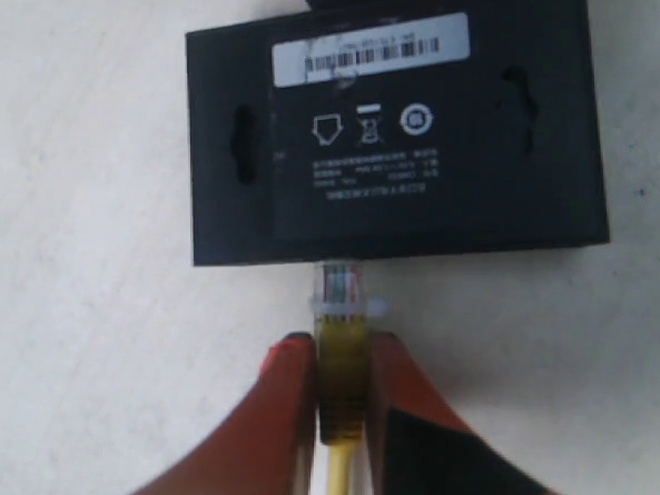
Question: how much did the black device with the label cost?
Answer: can't tell its price from a photo.

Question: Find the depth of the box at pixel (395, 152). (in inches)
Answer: 4.1 in

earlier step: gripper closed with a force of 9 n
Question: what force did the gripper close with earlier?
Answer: 9 n

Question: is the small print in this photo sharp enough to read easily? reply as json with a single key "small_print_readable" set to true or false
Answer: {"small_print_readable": false}

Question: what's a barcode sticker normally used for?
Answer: being scanned to identify an item

